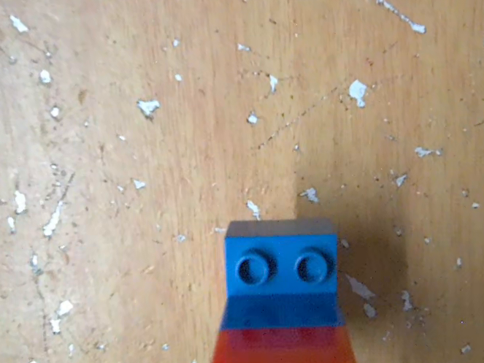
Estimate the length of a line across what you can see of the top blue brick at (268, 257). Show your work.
True size: about 3.0 cm
Edge pixels: (226, 258), (337, 256)
Size in pixels = sqrt((337 - 226)^2 + (258 - 256)^2) = 111 px
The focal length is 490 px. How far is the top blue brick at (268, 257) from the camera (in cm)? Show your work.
Distance = focal length * true size / size in pixels = 490 * 3.0 / 111 = 13.2 cm
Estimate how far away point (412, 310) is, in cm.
20.1
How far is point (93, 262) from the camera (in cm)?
19.4
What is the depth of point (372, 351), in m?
0.203
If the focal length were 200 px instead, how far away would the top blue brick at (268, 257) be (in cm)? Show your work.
Distance = focal length * true size / size in pixels = 200 * 3.0 / 111 = 5.4 cm
